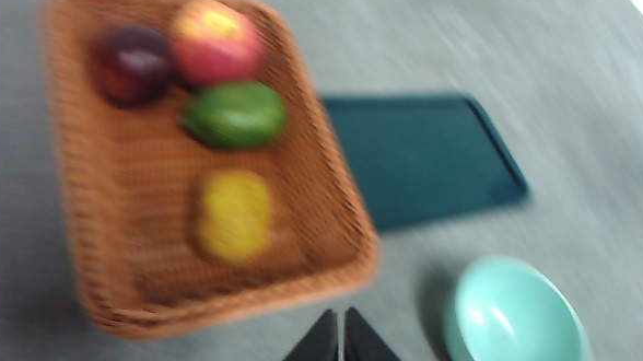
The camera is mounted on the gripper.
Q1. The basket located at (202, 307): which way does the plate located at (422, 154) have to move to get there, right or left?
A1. left

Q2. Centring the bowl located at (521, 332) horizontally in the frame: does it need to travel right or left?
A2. left

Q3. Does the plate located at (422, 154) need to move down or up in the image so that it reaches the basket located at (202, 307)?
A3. down

